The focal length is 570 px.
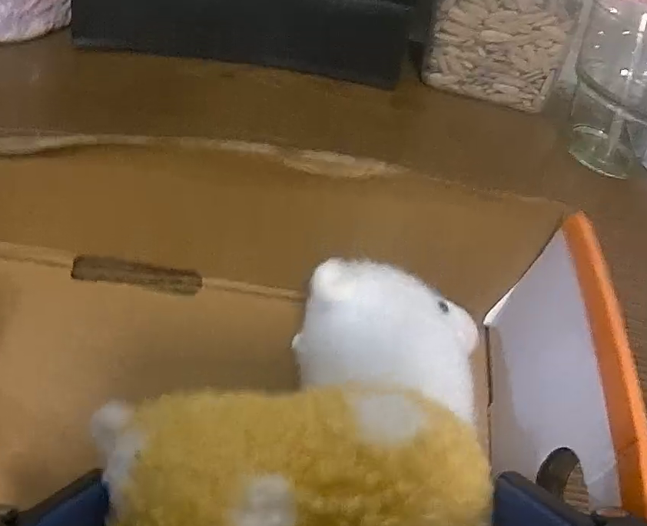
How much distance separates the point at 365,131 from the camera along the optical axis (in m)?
0.35

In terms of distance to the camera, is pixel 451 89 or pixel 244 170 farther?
pixel 451 89

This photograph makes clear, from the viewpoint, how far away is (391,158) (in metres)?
0.33

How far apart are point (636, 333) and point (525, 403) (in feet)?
0.37

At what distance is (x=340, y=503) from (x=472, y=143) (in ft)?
0.95

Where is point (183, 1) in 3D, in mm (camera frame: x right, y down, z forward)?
(-98, -192, 376)

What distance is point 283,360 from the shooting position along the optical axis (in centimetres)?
22.0

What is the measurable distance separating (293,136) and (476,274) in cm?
16.3

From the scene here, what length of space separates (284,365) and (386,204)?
0.07 m

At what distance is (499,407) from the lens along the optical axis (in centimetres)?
20.3

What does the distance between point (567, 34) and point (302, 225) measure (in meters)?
0.27

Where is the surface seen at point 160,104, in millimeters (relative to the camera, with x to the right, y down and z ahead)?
(-103, -104, 350)

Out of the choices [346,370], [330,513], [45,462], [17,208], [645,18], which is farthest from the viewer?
[645,18]

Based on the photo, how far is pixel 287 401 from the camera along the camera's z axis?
13.3 cm

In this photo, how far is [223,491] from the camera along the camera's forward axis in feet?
0.35

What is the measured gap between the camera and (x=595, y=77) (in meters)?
0.35

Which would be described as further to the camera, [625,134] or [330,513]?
[625,134]

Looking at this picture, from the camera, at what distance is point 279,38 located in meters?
0.38

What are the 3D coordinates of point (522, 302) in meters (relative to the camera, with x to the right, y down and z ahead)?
(0.076, 0.014, 0.208)

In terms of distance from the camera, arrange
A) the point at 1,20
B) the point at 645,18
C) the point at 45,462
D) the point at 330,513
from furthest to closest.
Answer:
the point at 1,20
the point at 645,18
the point at 45,462
the point at 330,513

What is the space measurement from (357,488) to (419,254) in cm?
11.6

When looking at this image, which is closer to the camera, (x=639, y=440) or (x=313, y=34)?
(x=639, y=440)

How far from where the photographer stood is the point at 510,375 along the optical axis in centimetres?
20.2
